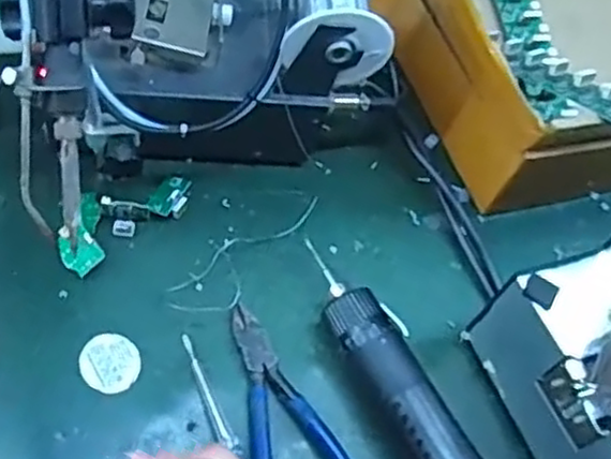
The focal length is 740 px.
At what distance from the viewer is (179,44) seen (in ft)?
1.455

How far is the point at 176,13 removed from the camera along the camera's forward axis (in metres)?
0.451

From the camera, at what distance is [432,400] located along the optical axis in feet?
1.412

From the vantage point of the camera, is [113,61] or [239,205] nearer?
[113,61]

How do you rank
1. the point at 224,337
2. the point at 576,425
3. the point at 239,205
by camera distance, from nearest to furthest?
the point at 576,425 < the point at 224,337 < the point at 239,205

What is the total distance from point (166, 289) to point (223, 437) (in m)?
0.094

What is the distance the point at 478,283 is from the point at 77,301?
0.256m

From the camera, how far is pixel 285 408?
1.428ft

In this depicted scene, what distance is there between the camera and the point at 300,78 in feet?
1.479

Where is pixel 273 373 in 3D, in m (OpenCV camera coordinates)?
(-0.020, 0.082, 0.441)

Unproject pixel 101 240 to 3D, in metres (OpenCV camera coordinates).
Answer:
(-0.130, 0.007, 0.464)

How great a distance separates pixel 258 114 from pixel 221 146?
0.035m

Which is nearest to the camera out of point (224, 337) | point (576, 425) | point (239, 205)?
point (576, 425)

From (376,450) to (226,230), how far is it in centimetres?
15.9

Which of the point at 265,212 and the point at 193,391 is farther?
the point at 265,212

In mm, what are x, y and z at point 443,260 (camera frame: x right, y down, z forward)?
(88, 19, 514)

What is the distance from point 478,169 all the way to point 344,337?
163 mm

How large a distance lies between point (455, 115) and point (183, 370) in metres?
0.258

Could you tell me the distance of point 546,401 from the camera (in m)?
0.428

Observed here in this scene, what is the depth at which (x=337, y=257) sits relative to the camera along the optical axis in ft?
1.629

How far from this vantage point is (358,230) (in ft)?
1.676

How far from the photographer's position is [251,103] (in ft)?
1.469
